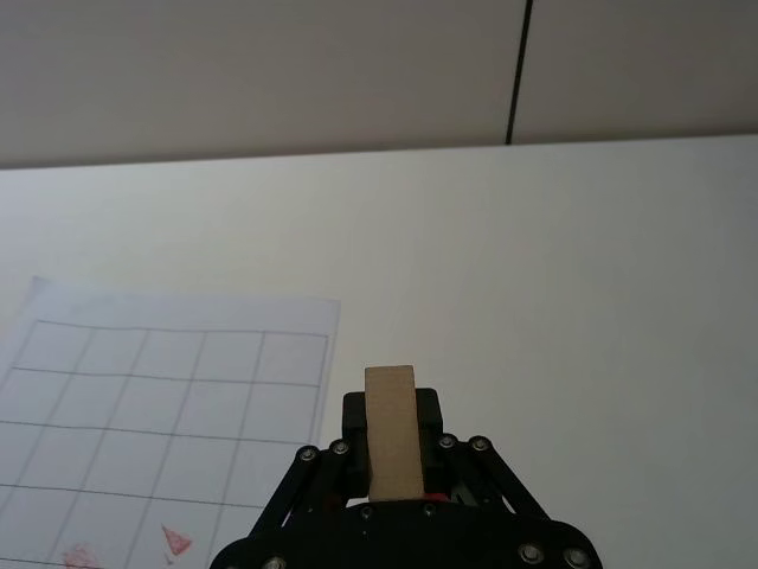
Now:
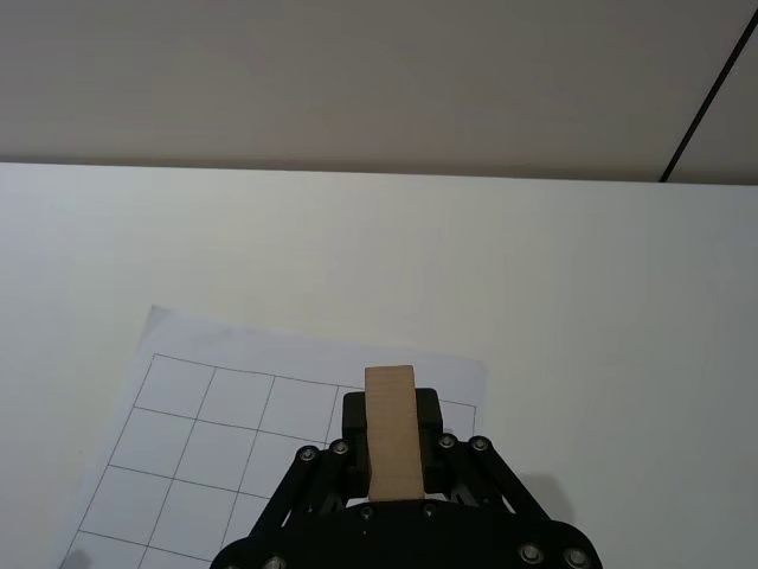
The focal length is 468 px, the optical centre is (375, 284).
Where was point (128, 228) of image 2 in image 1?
[24, 216]
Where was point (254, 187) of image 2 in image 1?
[145, 174]
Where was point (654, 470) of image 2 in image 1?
[488, 374]
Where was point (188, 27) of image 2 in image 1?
[62, 23]
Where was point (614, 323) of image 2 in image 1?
[459, 259]
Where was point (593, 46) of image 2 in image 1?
[412, 21]
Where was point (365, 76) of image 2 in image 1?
[229, 61]
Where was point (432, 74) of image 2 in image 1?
[286, 55]
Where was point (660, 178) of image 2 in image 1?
[505, 141]
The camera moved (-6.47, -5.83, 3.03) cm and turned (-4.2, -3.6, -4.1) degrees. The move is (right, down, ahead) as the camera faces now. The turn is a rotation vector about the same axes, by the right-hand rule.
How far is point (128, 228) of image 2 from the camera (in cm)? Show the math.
In image 1: (24, 216)
Lens distortion: small
Without the rotation = (24, 216) rotated by (4.2, 3.6, 4.1) degrees = (70, 161)
Disparity in y = 161 - 228 = -67 px
Pixels from centre = 161 - 284 = -123 px
Depth = (focal length * move down - pixels from centre * move ahead) / disparity = (468 * (-5.83) - (-123) * 3.03) / (-67) = (-2728.44 - (-372.69)) / (-67) = -2355.75 / (-67) = 35.2 cm
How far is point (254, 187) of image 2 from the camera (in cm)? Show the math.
In image 1: (145, 174)
Lens distortion: small
Without the rotation = (145, 174) rotated by (4.2, 3.6, 4.1) degrees = (186, 126)
Disparity in x = 186 - 254 = -68 px
Pixels from centre = 186 - 375 = -189 px
Depth = (focal length * move right - pixels from centre * move ahead) / disparity = (468 * (-6.47) - (-189) * 3.03) / (-68) = (-3027.96 - (-572.67)) / (-68) = -2455.29 / (-68) = 36.1 cm
